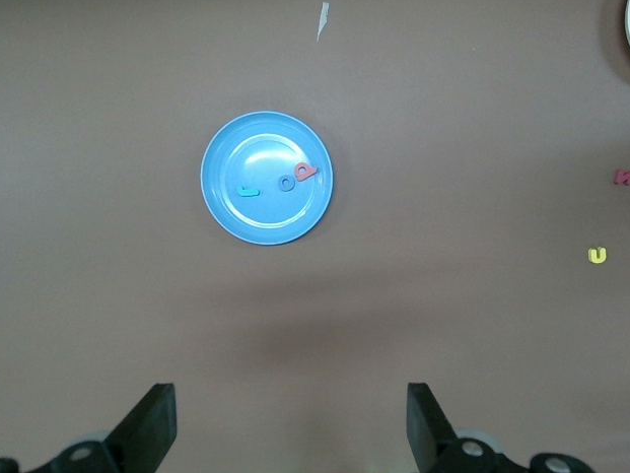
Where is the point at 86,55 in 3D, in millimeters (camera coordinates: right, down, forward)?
(-343, -272, 592)

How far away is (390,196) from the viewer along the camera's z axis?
2.019 ft

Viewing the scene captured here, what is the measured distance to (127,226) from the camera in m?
0.624

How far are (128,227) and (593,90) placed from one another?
29.57 inches

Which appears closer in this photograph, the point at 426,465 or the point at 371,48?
the point at 426,465

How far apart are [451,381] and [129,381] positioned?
1.786 ft

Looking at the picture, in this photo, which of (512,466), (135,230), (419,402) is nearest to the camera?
(512,466)

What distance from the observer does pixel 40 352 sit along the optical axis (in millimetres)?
652

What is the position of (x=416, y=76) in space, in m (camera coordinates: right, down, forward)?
(0.153, -0.241, 0.592)

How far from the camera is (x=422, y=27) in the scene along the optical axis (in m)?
0.583

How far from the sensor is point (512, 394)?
2.153ft

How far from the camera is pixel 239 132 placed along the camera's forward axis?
0.592 m

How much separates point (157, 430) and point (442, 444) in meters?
0.093

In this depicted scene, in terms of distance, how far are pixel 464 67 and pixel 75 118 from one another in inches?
23.47

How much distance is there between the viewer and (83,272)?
63.4cm

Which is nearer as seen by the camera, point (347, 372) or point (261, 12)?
point (261, 12)

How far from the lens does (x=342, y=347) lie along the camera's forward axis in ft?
2.123

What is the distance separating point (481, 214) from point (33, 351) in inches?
30.25

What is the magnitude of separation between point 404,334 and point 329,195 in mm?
261

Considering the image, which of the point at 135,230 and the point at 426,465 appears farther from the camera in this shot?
the point at 135,230

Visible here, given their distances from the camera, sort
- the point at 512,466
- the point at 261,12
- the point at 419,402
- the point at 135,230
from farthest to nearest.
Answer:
1. the point at 135,230
2. the point at 261,12
3. the point at 419,402
4. the point at 512,466

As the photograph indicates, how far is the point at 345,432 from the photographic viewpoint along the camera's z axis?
667 millimetres

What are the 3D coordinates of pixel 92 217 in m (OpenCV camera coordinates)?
(-0.353, -0.030, 0.623)
